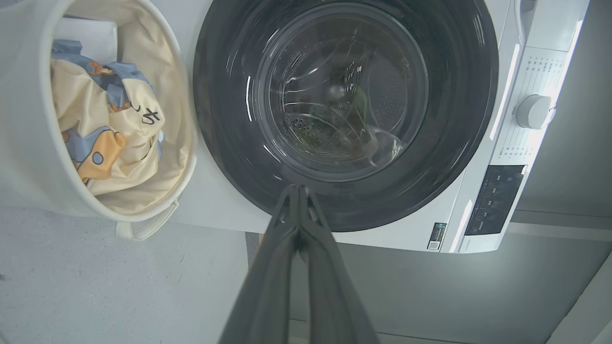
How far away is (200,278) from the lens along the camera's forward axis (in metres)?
0.946

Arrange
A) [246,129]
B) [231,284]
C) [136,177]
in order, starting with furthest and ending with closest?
[231,284] → [246,129] → [136,177]

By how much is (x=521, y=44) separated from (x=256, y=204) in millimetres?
511

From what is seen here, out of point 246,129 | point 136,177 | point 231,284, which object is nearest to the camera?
point 136,177

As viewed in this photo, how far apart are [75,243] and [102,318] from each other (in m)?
0.211

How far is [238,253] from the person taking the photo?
1318mm

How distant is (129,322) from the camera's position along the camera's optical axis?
60.4cm

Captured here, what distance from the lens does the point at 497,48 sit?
0.306m

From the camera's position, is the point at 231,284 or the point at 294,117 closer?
the point at 294,117

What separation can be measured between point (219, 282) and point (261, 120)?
0.984 m

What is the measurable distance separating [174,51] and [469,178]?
54.9 cm

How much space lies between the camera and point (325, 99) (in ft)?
1.410

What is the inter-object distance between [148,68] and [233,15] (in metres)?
0.158

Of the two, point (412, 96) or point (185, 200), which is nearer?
point (412, 96)

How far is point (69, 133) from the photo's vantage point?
0.232 metres

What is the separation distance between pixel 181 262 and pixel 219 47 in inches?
29.80

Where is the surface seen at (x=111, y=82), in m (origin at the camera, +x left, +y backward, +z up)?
(0.228, -0.264, 0.098)

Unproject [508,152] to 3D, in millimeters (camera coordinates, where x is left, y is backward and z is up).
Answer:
(-348, -391, 24)

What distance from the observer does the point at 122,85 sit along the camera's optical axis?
10.40 inches

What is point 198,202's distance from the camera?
1.801 ft

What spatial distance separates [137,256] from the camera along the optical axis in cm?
62.0

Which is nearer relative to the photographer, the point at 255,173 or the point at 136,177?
the point at 136,177

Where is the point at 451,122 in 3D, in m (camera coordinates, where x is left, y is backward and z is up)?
(-0.233, -0.371, 0.071)
